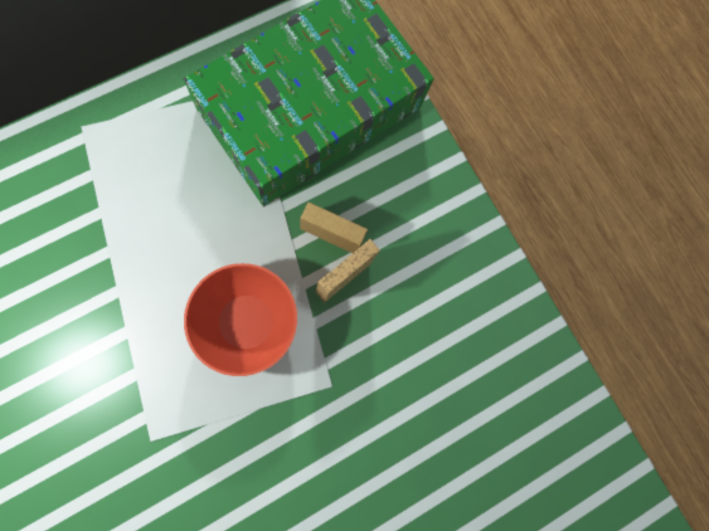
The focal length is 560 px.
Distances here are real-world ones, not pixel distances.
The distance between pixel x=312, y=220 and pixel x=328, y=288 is 9.5cm.
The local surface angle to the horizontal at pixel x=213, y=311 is 45°.
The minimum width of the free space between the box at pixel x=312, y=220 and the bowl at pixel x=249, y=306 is 7.0cm.
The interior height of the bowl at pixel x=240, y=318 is 5.8cm.
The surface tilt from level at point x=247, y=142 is 0°.
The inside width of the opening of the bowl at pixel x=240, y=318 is 11.6cm.
